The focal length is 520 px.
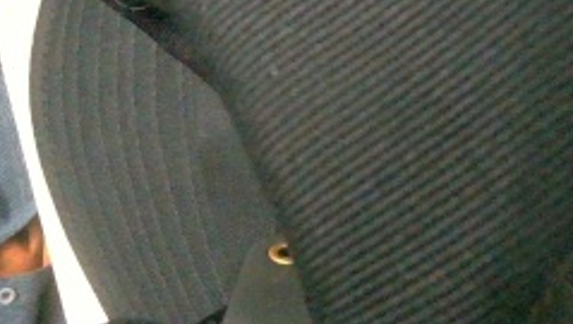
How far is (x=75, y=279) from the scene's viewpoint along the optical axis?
41.8 cm

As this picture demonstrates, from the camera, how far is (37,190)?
1.460ft

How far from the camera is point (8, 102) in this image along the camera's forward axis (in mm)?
486

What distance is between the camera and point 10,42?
490mm

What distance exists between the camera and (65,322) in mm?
433

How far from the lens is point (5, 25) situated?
1.625 ft
